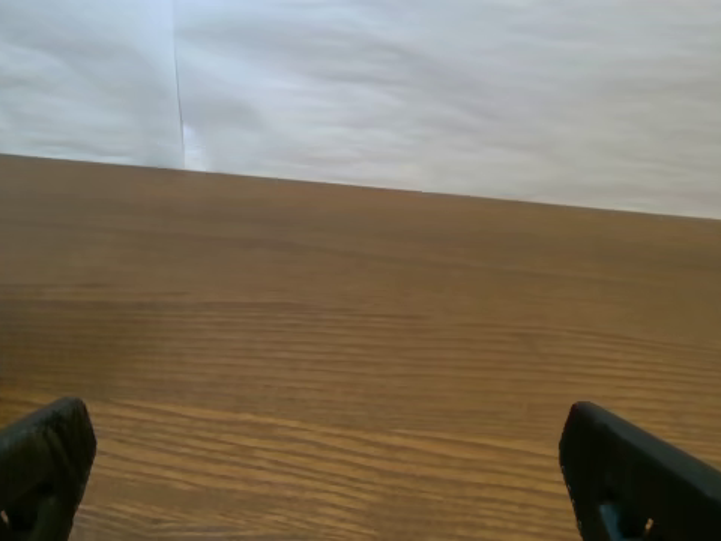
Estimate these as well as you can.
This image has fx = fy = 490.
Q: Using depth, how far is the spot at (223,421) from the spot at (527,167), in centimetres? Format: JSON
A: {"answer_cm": 48.1}
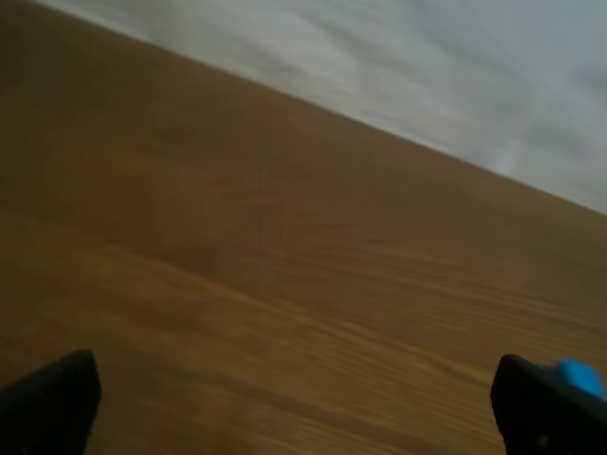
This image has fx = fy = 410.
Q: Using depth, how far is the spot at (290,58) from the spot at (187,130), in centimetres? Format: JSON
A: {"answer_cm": 22.0}
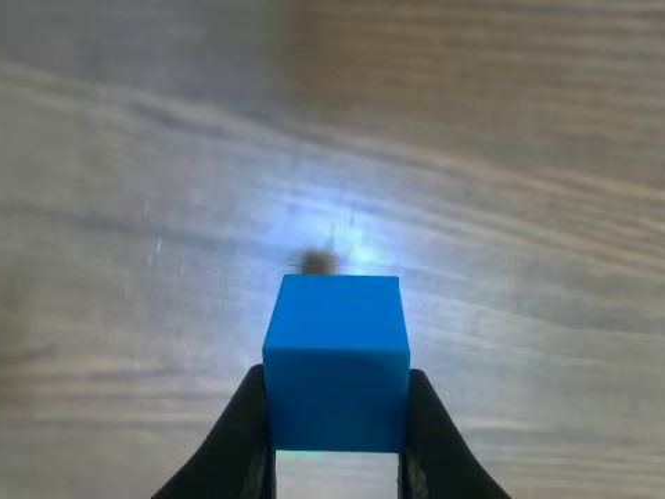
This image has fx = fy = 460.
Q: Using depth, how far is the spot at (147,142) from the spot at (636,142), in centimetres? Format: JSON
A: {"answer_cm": 27.5}
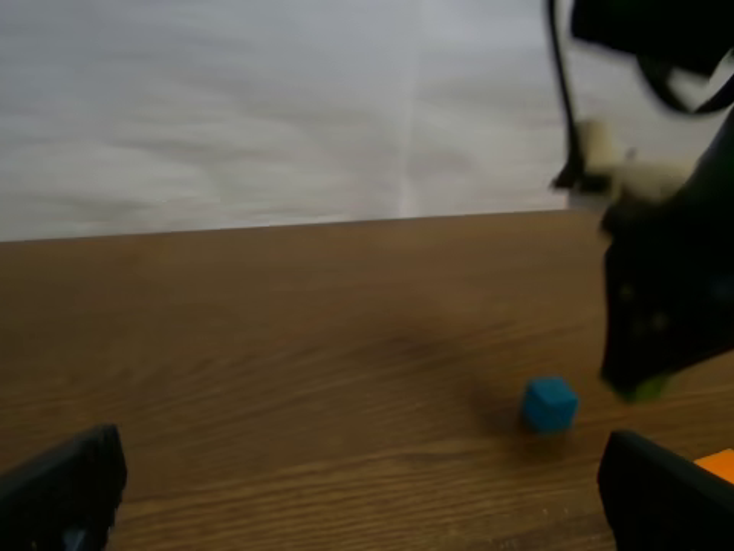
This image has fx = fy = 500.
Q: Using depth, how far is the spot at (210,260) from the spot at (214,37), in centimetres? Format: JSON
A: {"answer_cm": 23.9}
